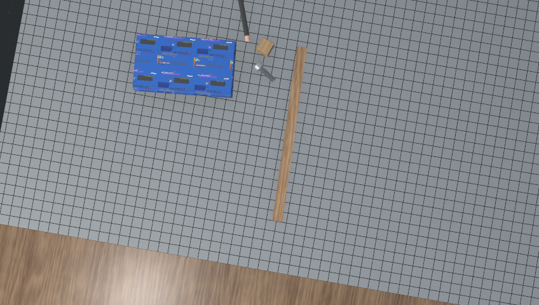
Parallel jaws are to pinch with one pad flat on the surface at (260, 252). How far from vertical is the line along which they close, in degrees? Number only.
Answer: 0
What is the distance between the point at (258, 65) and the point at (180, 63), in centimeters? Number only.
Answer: 11.7
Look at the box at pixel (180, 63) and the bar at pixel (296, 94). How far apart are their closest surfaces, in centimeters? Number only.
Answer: 8.8
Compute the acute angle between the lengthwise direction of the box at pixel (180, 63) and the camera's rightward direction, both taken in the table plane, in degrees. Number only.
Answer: 4
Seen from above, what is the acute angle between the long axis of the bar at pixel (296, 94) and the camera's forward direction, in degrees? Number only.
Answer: 8
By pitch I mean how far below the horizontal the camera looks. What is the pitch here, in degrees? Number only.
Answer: 89
